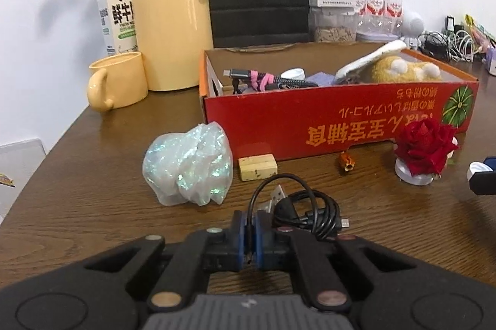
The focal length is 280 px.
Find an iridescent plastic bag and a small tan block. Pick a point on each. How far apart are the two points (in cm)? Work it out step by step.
Iridescent plastic bag: pixel (186, 167), depth ~ 18.2 cm
Small tan block: pixel (259, 167), depth ~ 23.7 cm
Offset in the image plane ~ 5.0 cm
Depth offset = 23.7 - 18.2 = 5.5 cm
Total distance = sqrt(offset in the image plane**2 + depth offset**2) = sqrt(5.0**2 + 5.5**2) = 7.4 cm
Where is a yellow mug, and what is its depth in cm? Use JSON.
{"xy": [118, 83], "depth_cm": 41.0}
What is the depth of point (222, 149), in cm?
18.7
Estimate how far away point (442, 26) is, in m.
0.728
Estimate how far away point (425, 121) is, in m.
0.214
